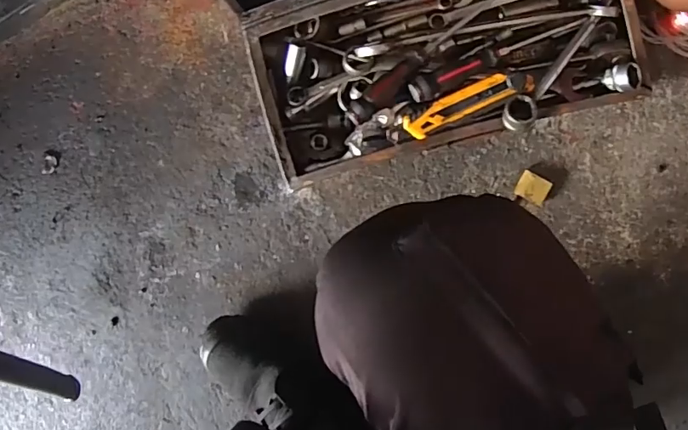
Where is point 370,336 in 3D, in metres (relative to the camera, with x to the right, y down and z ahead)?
(0.015, 0.073, 0.313)

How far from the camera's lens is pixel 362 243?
1.090 ft

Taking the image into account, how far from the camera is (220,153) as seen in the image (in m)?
0.62

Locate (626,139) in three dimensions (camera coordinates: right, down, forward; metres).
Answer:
(0.332, -0.096, 0.558)

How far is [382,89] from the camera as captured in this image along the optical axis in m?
0.49

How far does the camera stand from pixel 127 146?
624mm

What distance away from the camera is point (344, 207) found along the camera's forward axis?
61.4cm

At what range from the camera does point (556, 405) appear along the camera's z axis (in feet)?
0.92

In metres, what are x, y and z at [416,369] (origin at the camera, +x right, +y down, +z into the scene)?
(0.041, 0.093, 0.304)

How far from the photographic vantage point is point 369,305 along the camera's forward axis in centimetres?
31.1

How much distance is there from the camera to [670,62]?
52.5 cm

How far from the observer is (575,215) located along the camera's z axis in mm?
584
